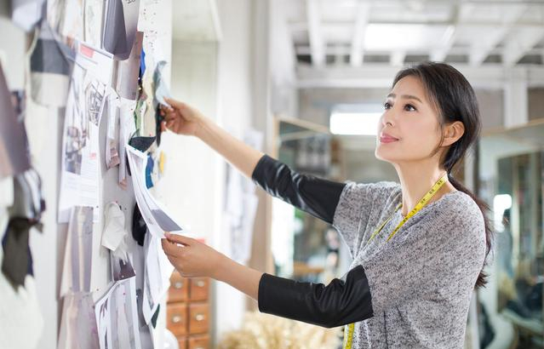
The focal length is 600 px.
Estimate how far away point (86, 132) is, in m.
0.80
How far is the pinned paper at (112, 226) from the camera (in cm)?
99.6
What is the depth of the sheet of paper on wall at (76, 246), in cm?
81.1
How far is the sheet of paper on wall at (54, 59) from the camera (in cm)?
66.3
